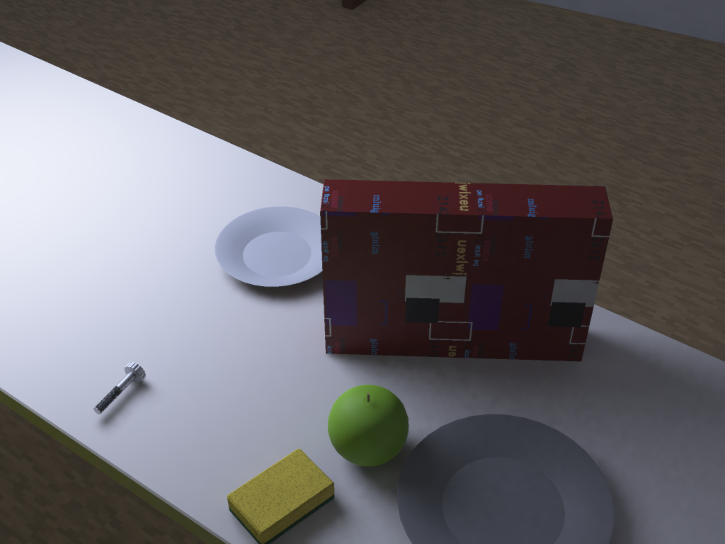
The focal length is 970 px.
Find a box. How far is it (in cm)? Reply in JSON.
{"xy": [461, 268], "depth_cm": 100.5}
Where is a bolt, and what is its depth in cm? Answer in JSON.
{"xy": [131, 376], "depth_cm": 105.7}
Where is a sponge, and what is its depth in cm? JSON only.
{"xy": [281, 497], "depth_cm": 93.0}
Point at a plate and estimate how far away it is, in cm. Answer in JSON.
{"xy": [271, 246], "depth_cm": 123.4}
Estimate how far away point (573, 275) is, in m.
1.005
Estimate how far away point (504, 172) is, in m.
2.674
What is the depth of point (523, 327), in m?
1.060
